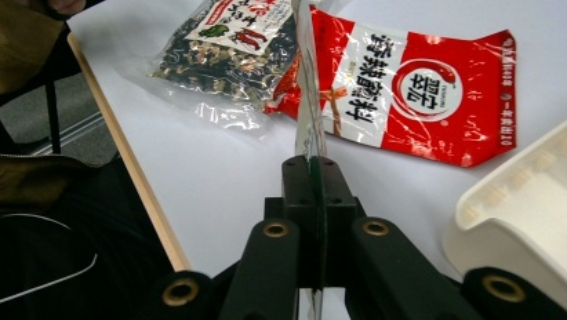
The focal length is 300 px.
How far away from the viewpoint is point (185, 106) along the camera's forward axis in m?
0.306

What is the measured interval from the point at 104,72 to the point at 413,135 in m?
0.366

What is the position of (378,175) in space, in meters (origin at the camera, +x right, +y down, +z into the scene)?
(0.079, 0.013, 0.250)

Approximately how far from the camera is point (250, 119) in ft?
0.953

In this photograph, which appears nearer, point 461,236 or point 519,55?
point 461,236

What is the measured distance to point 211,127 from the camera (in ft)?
0.987

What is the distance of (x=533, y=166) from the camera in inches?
8.70

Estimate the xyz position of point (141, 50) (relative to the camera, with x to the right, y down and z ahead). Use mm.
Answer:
(-184, -142, 385)

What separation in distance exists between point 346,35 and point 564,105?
20.3cm

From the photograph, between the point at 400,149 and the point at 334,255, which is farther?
the point at 400,149

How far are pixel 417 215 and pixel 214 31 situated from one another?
0.286 meters

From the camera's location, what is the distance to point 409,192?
239 millimetres

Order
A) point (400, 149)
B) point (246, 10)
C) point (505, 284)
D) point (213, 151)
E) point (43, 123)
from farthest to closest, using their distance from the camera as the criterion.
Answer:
point (43, 123)
point (246, 10)
point (213, 151)
point (400, 149)
point (505, 284)

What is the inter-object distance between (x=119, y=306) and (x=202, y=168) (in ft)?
0.495

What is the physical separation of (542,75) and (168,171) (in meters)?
0.362

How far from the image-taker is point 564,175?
224 millimetres

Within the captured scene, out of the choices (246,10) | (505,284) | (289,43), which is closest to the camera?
(505,284)

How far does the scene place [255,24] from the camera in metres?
0.343

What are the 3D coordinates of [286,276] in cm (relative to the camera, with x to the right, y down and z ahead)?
(0.1, 2.2, 5.5)

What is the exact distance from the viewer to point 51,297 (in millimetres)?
254

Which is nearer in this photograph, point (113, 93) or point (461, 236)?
point (461, 236)

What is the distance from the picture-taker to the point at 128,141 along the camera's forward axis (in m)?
0.309

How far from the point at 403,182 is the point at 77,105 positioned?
153.5cm
